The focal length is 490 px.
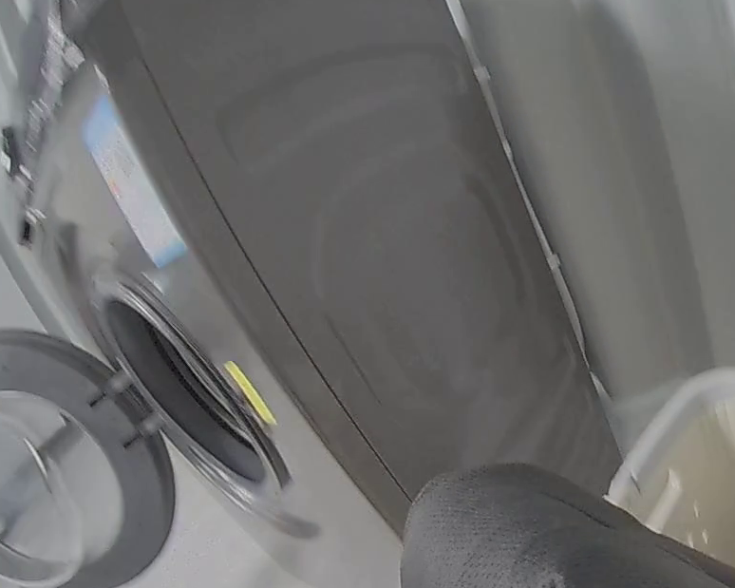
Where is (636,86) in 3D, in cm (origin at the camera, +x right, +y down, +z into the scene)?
(33.3, -29.1, 57.1)

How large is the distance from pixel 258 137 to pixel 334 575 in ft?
1.925

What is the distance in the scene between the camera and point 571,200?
71.2 cm

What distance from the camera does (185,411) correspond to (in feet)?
2.433

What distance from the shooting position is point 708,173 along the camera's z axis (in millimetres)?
556

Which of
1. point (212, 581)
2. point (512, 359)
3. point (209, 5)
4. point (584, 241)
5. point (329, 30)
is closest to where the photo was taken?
point (209, 5)

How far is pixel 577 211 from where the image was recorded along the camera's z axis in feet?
2.349

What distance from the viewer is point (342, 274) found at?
0.407 meters

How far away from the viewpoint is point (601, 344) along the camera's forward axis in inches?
30.64

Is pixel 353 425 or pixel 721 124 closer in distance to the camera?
pixel 353 425

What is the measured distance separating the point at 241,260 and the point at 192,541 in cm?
121.6

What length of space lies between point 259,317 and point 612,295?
0.614 m

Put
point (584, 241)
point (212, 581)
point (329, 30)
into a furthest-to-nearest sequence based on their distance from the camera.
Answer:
point (212, 581), point (584, 241), point (329, 30)

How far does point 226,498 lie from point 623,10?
896mm

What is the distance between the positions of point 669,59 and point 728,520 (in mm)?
555

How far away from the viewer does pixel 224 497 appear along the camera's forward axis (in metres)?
0.781

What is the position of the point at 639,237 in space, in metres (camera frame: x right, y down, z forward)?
(0.427, -0.105, 0.714)

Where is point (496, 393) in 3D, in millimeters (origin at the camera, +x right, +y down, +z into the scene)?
(133, 105, 506)

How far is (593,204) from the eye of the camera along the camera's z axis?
0.709m

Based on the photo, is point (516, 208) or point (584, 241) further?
point (584, 241)

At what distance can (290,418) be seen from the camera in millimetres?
391

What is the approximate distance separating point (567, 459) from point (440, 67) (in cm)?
49.7

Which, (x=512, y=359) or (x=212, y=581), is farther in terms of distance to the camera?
(x=212, y=581)
